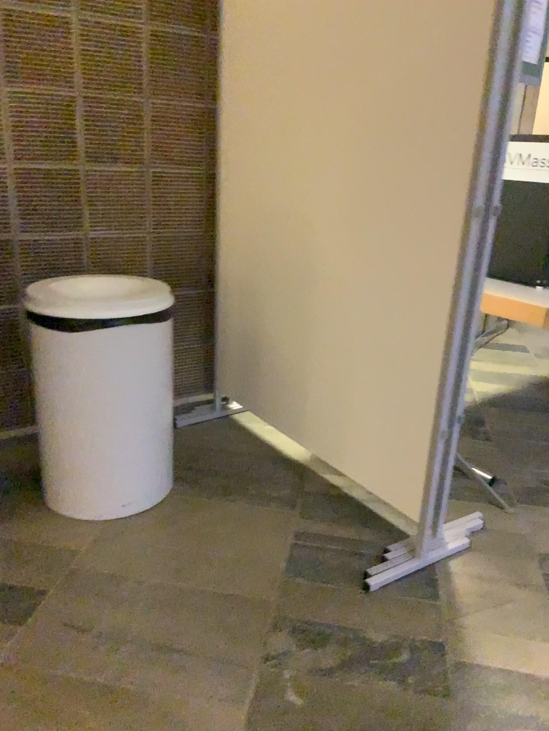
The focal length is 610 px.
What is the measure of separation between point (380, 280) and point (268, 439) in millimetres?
1018

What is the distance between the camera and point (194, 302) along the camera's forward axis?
274 cm

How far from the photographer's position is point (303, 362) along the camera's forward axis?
215 centimetres

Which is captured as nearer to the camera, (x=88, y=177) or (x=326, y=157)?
(x=326, y=157)

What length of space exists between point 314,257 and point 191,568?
3.42ft

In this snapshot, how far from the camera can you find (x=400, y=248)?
5.56 feet

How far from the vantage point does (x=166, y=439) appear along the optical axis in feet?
6.77

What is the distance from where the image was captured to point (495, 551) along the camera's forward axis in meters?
1.90

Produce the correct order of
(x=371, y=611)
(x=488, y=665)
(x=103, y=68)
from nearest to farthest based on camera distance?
(x=488, y=665)
(x=371, y=611)
(x=103, y=68)

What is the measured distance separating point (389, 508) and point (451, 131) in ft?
3.73

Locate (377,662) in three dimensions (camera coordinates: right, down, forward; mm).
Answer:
(252, 740, 1479)

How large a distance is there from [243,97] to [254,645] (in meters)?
1.80

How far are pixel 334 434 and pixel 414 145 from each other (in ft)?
3.13

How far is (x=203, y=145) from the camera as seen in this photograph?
8.26 ft

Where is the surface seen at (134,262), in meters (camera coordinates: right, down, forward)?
(-0.57, -0.39, 2.51)

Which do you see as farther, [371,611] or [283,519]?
[283,519]

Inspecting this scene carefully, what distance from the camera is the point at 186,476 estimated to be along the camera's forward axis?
7.47 feet

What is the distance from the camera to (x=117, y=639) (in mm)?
1507

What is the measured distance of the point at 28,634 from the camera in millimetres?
1521

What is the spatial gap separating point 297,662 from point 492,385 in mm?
2263

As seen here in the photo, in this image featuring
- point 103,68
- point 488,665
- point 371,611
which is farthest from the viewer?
point 103,68

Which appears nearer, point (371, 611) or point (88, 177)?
point (371, 611)

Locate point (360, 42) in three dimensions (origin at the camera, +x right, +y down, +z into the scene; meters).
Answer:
(0.24, -0.87, 1.69)
